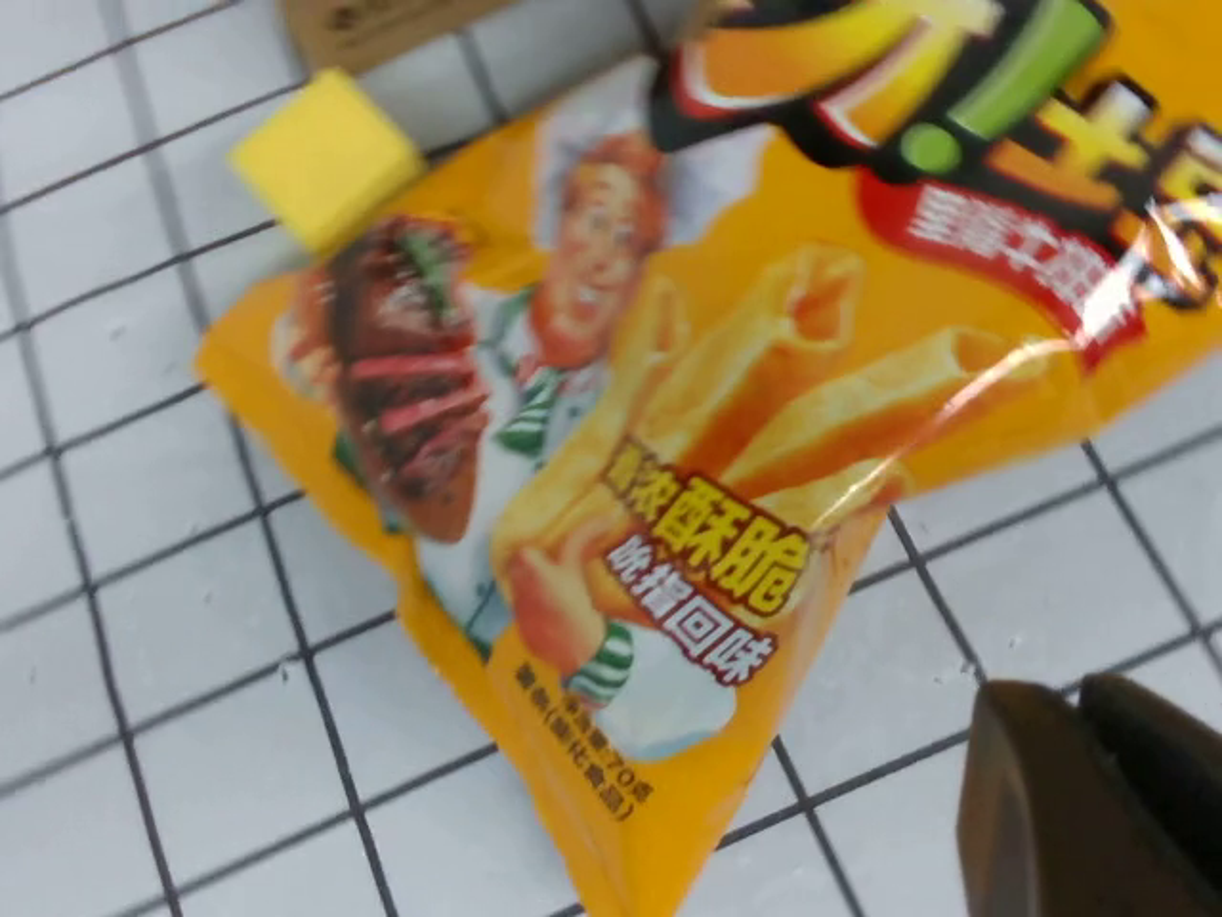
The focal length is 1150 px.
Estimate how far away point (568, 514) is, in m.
0.222
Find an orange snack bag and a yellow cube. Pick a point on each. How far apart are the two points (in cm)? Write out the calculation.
Orange snack bag: at (829, 262), depth ≈ 21.0 cm
Yellow cube: at (329, 157), depth ≈ 29.5 cm
Offset across the image ≈ 11.9 cm
Depth offset = 29.5 - 21.0 = 8.5 cm
Total distance = sqrt(offset across the image^2 + depth offset^2) = sqrt(11.9^2 + 8.5^2) = 14.6 cm
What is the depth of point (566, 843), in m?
0.246
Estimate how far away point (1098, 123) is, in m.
0.221
